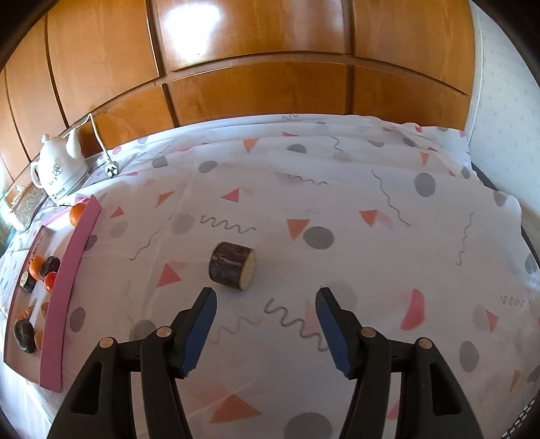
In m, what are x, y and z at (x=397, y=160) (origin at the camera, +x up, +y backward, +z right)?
(0.117, -0.261, 0.206)

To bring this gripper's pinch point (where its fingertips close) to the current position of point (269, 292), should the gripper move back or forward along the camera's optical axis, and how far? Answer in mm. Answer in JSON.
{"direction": "forward", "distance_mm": 37}

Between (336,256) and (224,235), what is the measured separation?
11.4 cm

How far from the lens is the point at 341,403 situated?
9.8cm

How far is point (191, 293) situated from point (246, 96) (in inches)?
15.28

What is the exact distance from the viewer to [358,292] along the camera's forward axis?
0.508 ft

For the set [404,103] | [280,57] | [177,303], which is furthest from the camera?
[404,103]

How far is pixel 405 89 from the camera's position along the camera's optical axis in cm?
29.6

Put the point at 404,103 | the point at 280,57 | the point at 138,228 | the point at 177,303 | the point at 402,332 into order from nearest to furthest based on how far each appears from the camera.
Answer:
the point at 402,332, the point at 177,303, the point at 138,228, the point at 280,57, the point at 404,103

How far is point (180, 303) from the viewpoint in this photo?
0.534ft

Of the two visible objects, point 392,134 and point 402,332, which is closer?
point 402,332

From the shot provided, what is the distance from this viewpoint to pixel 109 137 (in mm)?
397

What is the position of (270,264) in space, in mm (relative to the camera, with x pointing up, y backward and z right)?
(-26, -184, 4)

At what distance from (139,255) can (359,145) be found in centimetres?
33.9

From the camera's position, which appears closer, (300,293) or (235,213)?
(300,293)

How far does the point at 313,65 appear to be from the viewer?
30.0 centimetres

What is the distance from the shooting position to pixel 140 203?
0.877 ft

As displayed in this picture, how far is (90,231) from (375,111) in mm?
593

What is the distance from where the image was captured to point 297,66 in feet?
0.998

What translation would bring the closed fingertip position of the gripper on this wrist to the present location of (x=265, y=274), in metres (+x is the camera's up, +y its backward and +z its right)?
(0.003, -0.049, -0.001)

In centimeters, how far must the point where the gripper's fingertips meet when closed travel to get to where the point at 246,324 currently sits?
4.0

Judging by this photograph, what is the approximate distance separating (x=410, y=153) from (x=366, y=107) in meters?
0.167

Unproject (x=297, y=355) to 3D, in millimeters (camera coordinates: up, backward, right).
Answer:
(-84, -128, 23)

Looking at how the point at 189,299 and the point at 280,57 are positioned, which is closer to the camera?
the point at 189,299

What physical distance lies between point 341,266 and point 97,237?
31.2 centimetres

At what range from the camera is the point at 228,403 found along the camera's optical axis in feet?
0.346

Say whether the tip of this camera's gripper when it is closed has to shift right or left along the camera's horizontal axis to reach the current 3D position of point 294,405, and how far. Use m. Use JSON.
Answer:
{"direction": "right", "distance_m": 0.018}
